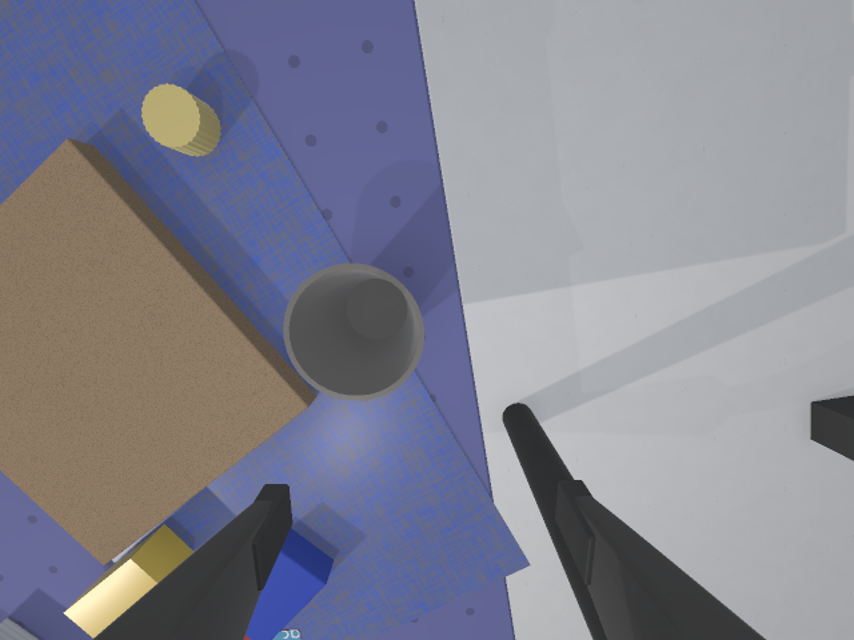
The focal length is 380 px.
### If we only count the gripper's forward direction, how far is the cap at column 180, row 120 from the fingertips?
Approx. 14.8 cm.

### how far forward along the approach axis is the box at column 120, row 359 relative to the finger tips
Approx. 14.6 cm.

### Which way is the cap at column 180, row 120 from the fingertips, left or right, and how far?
Left by 14.9 cm.

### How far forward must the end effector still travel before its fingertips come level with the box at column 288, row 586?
Approx. 13.4 cm.

